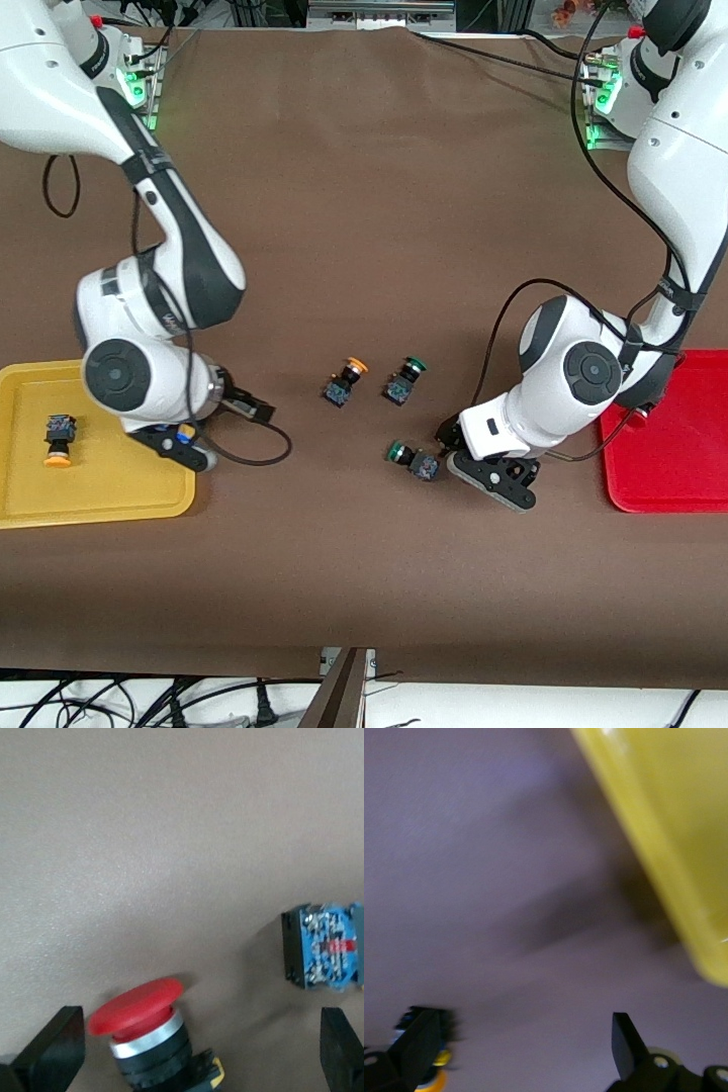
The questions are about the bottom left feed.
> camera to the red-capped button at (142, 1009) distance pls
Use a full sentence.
Relative to the camera, the red-capped button at (142, 1009) sits at a depth of 15.1 centimetres.
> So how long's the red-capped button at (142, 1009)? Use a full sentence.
The span of the red-capped button at (142, 1009) along its longest direction is 3.8 centimetres.
